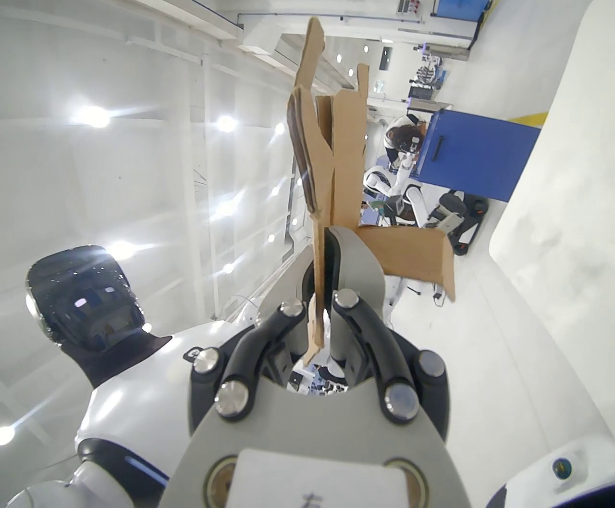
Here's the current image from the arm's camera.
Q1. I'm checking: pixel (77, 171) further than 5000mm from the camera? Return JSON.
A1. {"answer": false}

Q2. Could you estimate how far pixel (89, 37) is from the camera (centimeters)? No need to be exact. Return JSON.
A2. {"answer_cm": 251}

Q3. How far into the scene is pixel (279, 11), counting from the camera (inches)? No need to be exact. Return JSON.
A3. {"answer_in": 161}

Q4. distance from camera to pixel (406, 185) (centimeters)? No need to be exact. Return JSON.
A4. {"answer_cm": 250}

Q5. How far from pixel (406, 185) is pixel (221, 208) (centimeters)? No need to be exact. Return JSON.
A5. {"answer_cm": 392}

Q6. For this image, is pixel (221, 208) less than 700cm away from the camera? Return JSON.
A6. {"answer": true}

